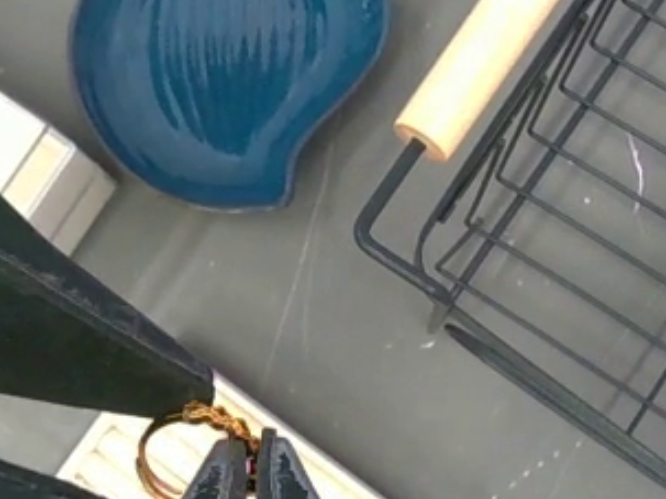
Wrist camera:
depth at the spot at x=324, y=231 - 0.446 meters
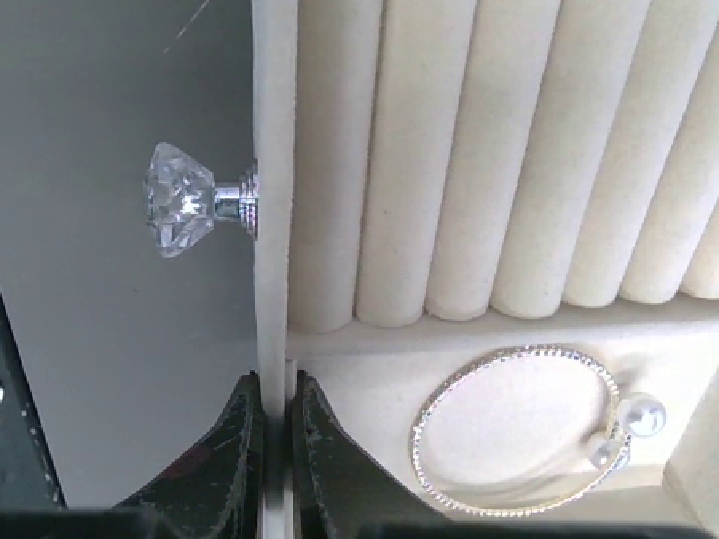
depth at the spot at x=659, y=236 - 0.188 meters
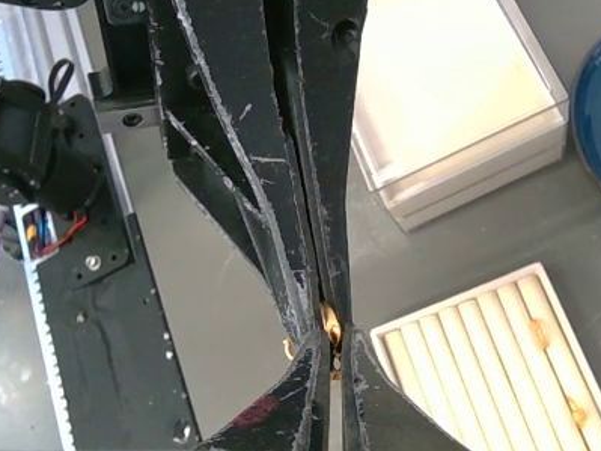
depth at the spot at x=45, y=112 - 0.513 meters
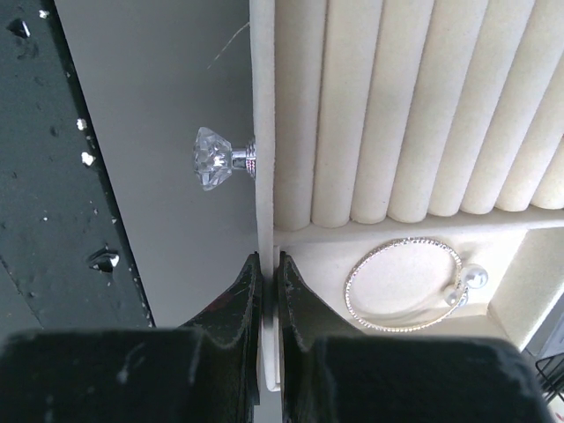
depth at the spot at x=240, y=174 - 0.194 meters
